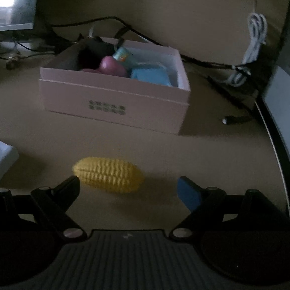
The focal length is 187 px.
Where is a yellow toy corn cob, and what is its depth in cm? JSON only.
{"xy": [107, 174], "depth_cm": 14.5}
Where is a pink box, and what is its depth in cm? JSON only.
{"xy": [115, 101], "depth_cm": 22.4}
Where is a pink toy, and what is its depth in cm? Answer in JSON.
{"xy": [112, 66], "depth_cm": 27.3}
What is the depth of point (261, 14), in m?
0.252
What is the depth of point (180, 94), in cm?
20.7
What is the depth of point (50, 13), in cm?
42.2
